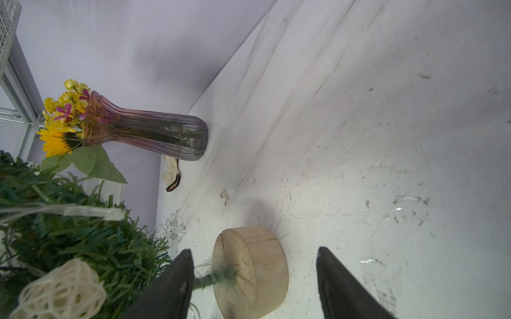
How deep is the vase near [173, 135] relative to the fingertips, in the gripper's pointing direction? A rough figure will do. 30 cm or so.
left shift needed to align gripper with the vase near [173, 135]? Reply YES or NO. YES.
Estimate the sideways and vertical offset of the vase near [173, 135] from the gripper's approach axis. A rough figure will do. It's 17 cm left and 5 cm down in the gripper's frame.
